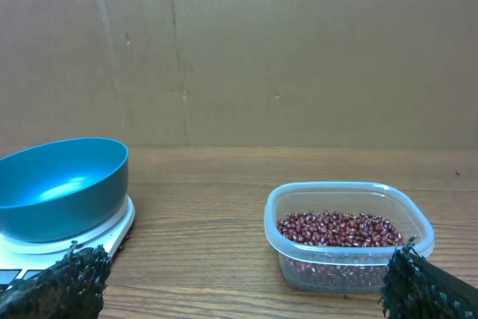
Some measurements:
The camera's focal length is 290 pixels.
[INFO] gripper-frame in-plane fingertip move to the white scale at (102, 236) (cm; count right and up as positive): (-17.8, -15.6)
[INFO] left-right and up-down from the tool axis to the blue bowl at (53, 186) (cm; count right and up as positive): (-27.7, -13.1)
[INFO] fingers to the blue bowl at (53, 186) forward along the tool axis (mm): 273
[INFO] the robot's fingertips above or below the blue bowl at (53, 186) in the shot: below
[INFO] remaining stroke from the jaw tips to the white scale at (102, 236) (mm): 199
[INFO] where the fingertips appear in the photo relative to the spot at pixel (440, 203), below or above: below
